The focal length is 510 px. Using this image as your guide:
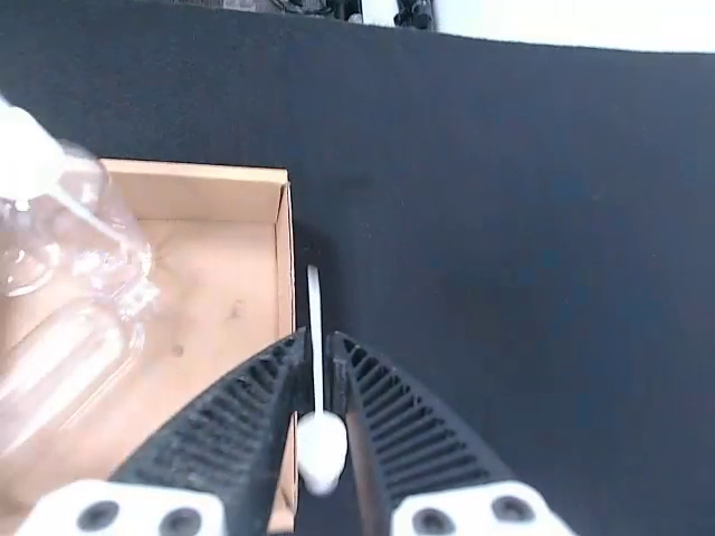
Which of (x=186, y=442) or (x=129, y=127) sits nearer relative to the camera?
(x=186, y=442)

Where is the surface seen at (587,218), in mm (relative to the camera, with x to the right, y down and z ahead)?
(144, -26, 311)

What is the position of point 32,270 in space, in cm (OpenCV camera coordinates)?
(-15.1, 0.4, 24.2)

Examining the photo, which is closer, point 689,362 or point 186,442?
point 186,442

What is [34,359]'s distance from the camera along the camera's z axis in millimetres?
235

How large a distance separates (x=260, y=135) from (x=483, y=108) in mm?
137

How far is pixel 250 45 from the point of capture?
0.29m

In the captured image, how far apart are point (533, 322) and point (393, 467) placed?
0.724 ft

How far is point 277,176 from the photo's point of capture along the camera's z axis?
9.47 inches

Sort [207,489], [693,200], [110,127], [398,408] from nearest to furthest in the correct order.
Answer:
[207,489] < [398,408] < [110,127] < [693,200]

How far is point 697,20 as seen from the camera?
1.347 ft

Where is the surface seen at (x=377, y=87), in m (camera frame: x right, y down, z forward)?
(0.015, -0.104, 0.303)

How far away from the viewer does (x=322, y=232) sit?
0.28 metres

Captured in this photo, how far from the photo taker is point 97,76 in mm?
272

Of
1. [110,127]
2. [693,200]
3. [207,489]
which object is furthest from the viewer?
[693,200]

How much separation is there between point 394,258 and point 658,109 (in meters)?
0.22

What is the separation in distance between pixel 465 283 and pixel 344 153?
10.0cm

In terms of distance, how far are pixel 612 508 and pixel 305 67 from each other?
29.6 centimetres

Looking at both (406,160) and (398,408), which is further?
(406,160)

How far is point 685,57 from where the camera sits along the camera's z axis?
14.34 inches

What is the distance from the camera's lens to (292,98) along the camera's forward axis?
0.953 feet

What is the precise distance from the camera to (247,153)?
278 mm

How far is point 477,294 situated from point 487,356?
35 mm
